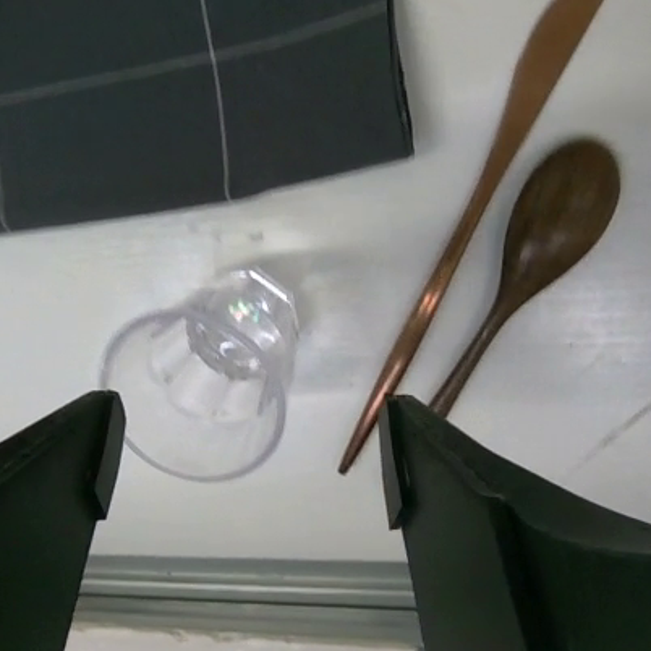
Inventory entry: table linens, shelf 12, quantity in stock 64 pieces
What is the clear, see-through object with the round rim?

A clear cup

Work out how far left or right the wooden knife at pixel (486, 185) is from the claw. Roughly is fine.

8 centimetres to the right

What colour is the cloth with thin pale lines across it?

Dark grey, nearly black

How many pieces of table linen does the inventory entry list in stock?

64 pieces

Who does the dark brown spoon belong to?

Can't tell from the photo

